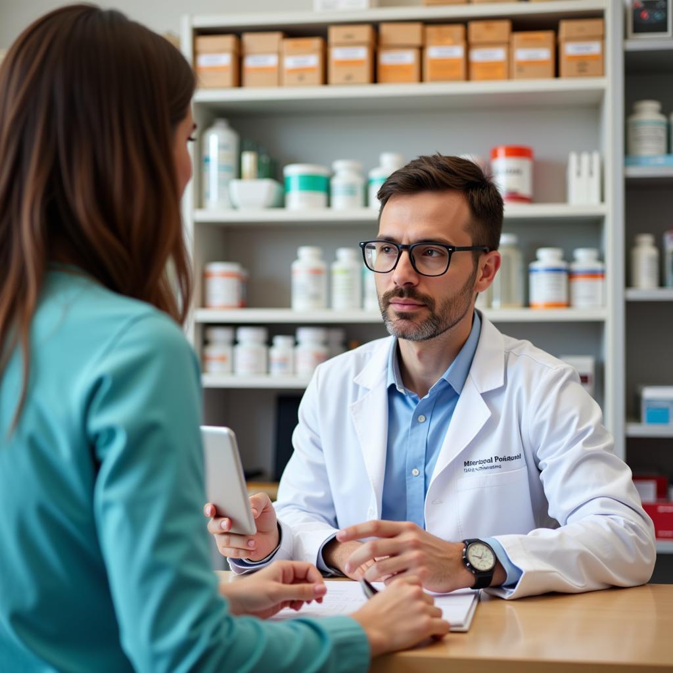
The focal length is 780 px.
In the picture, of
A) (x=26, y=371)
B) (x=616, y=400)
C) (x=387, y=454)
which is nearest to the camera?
(x=26, y=371)

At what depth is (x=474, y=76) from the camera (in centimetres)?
233

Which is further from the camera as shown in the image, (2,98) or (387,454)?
(387,454)

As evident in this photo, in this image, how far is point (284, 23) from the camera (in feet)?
7.88

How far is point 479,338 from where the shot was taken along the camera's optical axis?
5.08ft

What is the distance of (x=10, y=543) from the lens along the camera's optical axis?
0.62 meters

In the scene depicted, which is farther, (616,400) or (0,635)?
(616,400)

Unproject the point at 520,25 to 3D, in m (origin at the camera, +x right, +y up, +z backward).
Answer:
(0.57, 0.95, -2.40)

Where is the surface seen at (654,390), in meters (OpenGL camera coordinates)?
(0.91, -0.15, -2.23)

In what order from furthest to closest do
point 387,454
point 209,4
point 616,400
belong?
1. point 209,4
2. point 616,400
3. point 387,454

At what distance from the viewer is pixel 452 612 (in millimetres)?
959

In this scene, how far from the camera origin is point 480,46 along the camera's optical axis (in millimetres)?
2320

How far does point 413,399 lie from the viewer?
1.51 m

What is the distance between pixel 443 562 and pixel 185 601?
1.75ft

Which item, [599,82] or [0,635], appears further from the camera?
[599,82]

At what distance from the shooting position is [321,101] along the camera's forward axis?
245 cm

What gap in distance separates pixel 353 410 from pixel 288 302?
1.20 metres

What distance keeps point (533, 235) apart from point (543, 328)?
0.99 ft

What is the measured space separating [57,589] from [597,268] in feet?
6.47

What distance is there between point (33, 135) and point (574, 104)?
7.01ft

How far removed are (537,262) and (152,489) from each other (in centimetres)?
190

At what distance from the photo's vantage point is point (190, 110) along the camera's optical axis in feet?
2.58

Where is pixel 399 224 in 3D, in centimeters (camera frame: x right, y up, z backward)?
(12, 22, -151)
